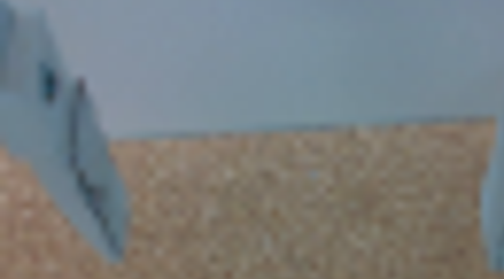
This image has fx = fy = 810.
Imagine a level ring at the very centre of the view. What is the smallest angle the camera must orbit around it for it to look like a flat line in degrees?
41°
